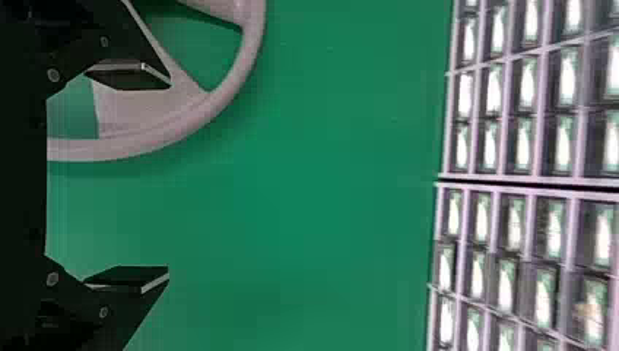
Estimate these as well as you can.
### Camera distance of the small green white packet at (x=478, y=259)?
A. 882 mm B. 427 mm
B

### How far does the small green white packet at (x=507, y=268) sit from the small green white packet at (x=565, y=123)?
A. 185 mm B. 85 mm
A

